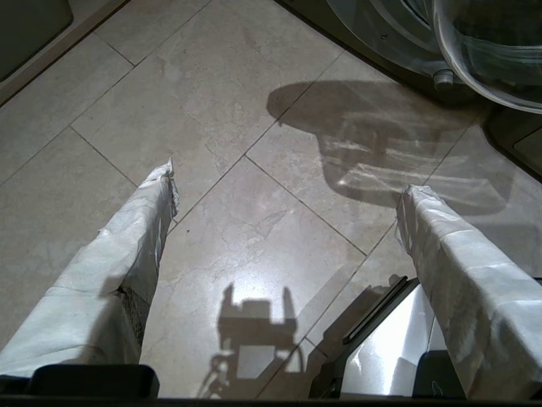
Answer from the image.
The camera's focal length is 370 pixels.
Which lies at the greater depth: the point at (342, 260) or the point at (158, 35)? the point at (158, 35)
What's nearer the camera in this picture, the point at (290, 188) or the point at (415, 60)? the point at (415, 60)
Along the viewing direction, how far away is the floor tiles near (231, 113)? 85.3 centimetres
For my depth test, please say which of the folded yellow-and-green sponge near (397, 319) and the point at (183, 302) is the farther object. I don't see any folded yellow-and-green sponge in this image.
